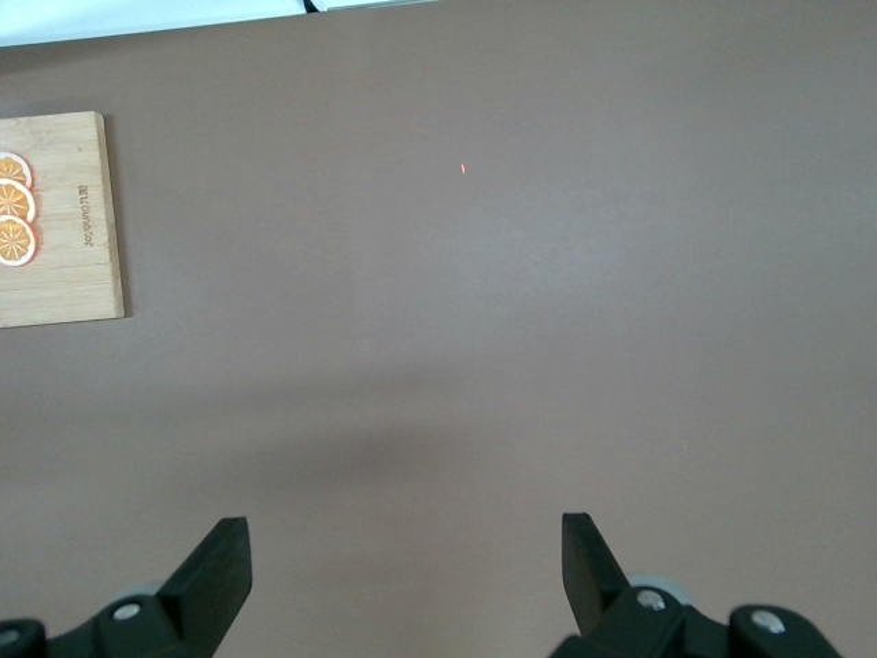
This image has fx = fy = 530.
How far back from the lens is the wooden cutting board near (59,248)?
607mm.
